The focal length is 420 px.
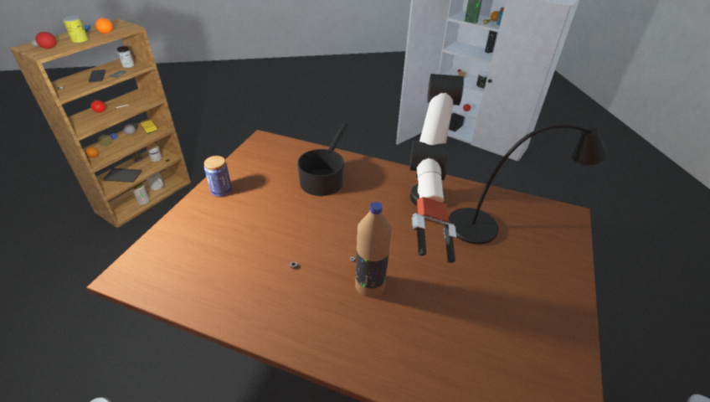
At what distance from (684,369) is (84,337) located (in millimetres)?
2879

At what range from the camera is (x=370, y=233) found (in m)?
1.043

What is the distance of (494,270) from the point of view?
1283mm

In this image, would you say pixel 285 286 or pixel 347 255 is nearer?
pixel 285 286

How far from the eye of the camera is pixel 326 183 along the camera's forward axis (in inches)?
58.83

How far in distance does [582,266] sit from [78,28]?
2418mm

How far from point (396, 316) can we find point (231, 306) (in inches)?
18.06

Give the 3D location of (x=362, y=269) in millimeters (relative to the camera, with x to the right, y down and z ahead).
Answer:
(22, 184, 1130)

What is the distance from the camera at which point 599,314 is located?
2204mm

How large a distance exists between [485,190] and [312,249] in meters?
0.576

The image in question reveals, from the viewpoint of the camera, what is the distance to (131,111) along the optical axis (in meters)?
2.405

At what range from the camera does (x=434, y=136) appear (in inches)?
46.91

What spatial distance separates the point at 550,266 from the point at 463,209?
1.085 feet

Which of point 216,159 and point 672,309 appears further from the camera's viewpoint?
point 672,309

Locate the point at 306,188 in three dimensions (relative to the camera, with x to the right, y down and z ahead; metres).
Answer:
(-0.176, -0.044, 1.528)

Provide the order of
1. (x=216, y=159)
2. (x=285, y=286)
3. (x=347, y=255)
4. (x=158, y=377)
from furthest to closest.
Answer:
1. (x=158, y=377)
2. (x=216, y=159)
3. (x=347, y=255)
4. (x=285, y=286)

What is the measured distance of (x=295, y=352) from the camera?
1.064m

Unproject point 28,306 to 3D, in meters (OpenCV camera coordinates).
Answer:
(-1.679, 0.545, 2.154)

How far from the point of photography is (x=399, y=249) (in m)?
1.342

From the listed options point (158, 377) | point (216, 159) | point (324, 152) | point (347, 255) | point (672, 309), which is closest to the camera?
point (347, 255)

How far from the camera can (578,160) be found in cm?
124.7

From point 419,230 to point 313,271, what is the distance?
1.233ft

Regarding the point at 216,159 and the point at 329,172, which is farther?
the point at 329,172
